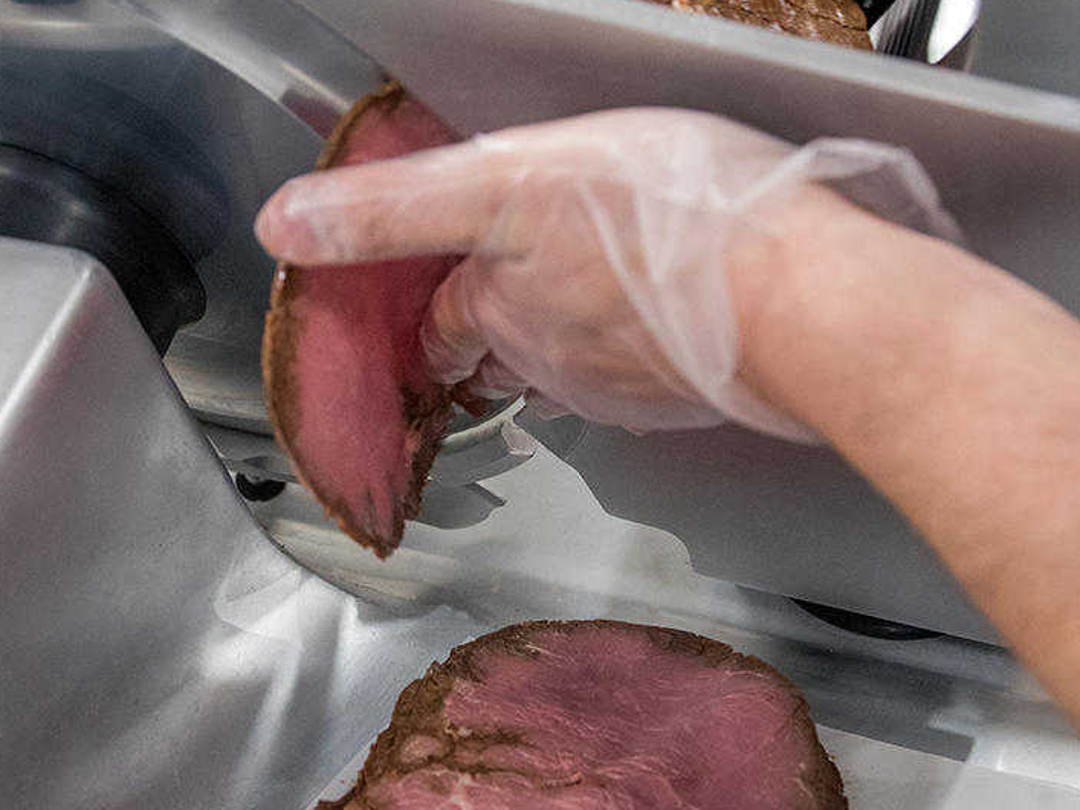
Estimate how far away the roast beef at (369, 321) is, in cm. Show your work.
Opposite edges: (381, 90), (381, 558)
True size ≈ 21.4 cm
Apparent size = 558 - 90 = 468 px
Focal length ≈ 1520 px
Distance = focal length · true size / apparent size = 1520 · 21.4 / 468 = 69.5 cm
